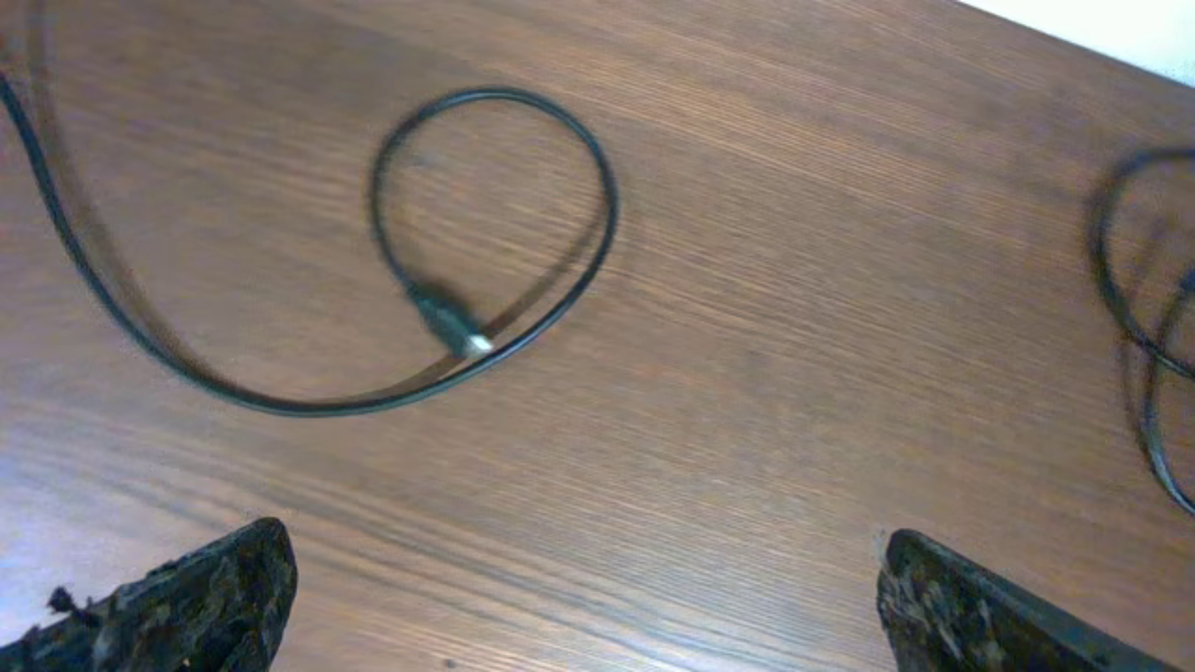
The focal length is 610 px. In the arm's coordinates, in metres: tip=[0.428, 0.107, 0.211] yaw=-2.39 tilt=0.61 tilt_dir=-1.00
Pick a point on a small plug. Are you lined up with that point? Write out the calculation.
Small plug: at (450, 323)
Going straight down, the gripper lands at: (539, 474)
Error right in the image ≈ -0.046 m
Error up in the image ≈ 0.075 m
Image right, in the arm's axes = (cos(yaw), sin(yaw)) = (cos(-2.39), sin(-2.39)) = (-0.731, -0.683)
Image up, in the arm's axes = (-sin(yaw), cos(yaw)) = (0.683, -0.731)
Move = error right × image right + error up × image up = -0.046 × (-0.731, -0.683) + 0.075 × (0.683, -0.731) = (0.085, -0.023) m
New position = tip + move = (0.428, 0.107) + (0.085, -0.023) = (0.513, 0.084) m
Length of the move = √(0.085² + (-0.023)²) = 0.088 m
Lined up (within 0.02 m)? 0.088 ≥ 0.02, so no
